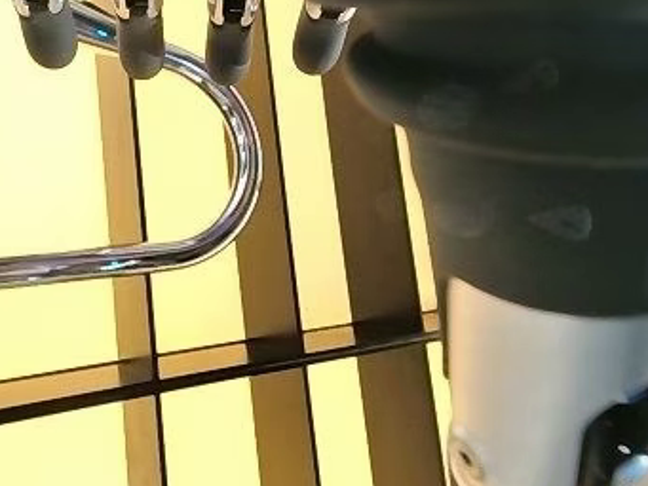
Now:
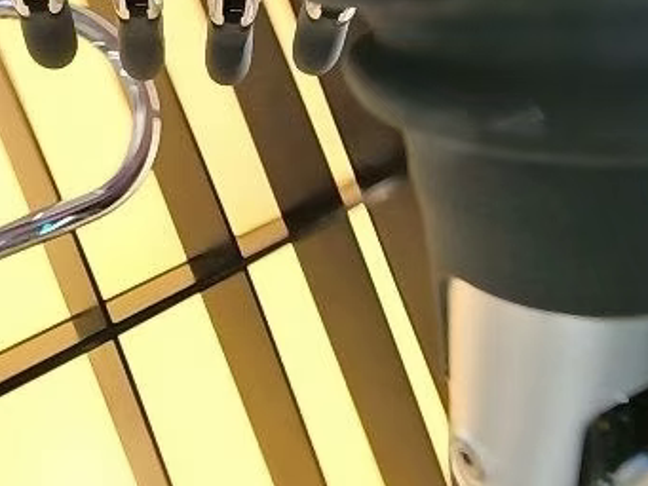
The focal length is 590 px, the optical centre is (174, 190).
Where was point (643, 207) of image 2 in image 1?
on the gripper
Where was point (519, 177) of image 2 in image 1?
on the gripper
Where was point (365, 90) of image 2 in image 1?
on the gripper
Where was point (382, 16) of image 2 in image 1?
on the gripper
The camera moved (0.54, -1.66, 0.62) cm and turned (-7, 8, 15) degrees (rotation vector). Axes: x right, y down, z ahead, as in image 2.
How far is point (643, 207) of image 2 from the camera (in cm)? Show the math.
Same point in image 1: it moves with the camera, so can't triangulate
Estimated depth: about 5.1 cm
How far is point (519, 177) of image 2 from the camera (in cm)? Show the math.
Same point in image 1: it moves with the camera, so can't triangulate
Estimated depth: about 5.4 cm
